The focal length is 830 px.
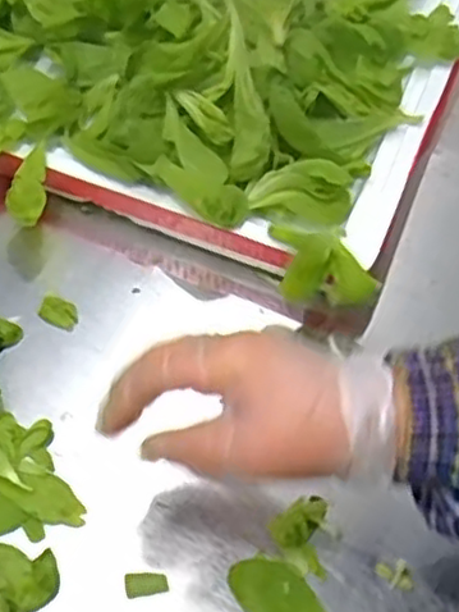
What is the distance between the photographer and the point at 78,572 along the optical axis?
484 mm

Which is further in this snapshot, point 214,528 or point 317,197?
point 317,197

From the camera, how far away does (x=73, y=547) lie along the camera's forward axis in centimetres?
49.1

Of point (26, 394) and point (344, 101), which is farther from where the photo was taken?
point (344, 101)

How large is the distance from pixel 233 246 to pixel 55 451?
181 mm

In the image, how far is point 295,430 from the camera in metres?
0.358

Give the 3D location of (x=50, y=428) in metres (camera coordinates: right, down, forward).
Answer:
(-0.114, 0.078, 0.523)

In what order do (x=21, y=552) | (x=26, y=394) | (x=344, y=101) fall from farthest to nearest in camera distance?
(x=344, y=101)
(x=26, y=394)
(x=21, y=552)

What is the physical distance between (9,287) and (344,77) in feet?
0.932

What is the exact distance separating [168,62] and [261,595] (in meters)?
0.336

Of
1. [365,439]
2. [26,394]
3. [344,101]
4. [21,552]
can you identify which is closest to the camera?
[365,439]

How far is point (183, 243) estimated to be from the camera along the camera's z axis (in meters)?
0.601

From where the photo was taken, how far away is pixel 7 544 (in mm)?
479

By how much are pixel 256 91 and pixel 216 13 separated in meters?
0.078

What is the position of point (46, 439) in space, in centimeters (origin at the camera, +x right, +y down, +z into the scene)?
(-11.7, 8.5, 52.4)

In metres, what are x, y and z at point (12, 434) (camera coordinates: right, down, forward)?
(-0.137, 0.081, 0.517)

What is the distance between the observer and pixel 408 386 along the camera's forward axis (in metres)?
0.365

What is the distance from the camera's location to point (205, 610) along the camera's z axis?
0.475m

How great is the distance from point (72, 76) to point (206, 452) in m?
0.375

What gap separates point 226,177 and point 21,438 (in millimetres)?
219

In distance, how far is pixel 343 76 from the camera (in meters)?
0.600

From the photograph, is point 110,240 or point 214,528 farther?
point 110,240

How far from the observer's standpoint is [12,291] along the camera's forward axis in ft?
1.931
